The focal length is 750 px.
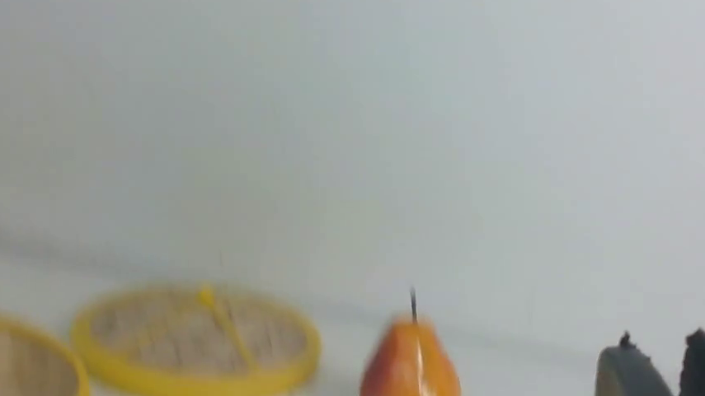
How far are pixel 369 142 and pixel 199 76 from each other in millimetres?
196

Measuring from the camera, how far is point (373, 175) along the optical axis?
32.10 inches

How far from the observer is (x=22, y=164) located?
85.6 cm

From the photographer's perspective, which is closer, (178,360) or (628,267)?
(178,360)

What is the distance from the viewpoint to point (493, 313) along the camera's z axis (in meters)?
0.832

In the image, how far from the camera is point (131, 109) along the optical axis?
0.827 metres

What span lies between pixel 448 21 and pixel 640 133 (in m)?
0.231

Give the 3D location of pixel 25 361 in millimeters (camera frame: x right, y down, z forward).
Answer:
(-225, 113, 521)

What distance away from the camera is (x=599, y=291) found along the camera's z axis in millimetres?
815

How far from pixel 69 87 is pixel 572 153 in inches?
21.51

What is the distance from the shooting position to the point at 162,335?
656mm

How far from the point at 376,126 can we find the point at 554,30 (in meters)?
0.206

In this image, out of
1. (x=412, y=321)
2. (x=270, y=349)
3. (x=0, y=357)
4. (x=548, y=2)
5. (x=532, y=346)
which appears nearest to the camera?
(x=0, y=357)

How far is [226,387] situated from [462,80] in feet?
1.298

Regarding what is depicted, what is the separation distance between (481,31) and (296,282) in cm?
34.2

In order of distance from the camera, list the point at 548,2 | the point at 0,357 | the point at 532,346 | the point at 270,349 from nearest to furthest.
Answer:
the point at 0,357 < the point at 270,349 < the point at 548,2 < the point at 532,346

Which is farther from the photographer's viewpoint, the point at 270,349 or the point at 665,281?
the point at 665,281

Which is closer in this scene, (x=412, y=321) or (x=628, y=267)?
(x=412, y=321)

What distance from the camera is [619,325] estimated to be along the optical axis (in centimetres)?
81.9

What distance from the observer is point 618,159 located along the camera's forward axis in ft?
2.574

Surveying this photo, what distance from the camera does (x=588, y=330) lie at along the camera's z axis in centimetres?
82.3

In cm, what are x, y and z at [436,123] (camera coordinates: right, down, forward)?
(8.9, -7.9, 79.5)

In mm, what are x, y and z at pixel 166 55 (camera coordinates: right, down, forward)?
(-197, -152, 807)
